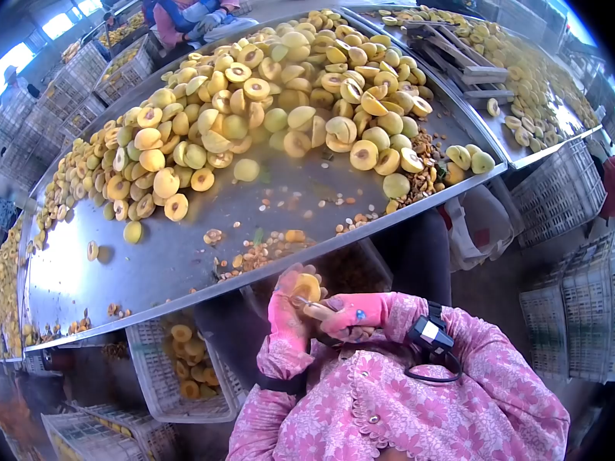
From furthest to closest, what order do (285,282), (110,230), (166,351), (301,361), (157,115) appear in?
1. (166,351)
2. (110,230)
3. (157,115)
4. (285,282)
5. (301,361)

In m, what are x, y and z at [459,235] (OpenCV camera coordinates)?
(0.423, 0.011, 0.555)

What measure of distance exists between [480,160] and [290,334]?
1.871ft

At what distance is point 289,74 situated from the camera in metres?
0.544

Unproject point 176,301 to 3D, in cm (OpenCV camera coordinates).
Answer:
(-27.0, 14.8, 42.0)

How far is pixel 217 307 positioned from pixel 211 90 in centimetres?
53.5

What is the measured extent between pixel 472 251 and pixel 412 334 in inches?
15.44

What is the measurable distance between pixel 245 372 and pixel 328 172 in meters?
0.480

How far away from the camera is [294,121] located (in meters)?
0.525

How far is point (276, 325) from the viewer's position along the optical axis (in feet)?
1.090

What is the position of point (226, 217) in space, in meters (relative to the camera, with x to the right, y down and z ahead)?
(-0.187, -0.031, 0.527)

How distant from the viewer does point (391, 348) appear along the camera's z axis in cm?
34.1

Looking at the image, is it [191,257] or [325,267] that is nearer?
[191,257]

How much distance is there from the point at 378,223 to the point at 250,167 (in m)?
0.326

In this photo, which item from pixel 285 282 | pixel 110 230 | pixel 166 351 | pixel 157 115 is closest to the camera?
pixel 285 282

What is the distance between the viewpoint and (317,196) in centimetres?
51.3

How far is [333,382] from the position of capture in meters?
0.266

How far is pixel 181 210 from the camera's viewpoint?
0.515 meters

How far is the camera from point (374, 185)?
507 millimetres

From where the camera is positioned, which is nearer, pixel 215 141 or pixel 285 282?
pixel 285 282

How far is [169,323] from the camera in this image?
765 millimetres

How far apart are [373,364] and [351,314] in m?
0.080

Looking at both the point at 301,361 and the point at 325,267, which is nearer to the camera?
the point at 301,361
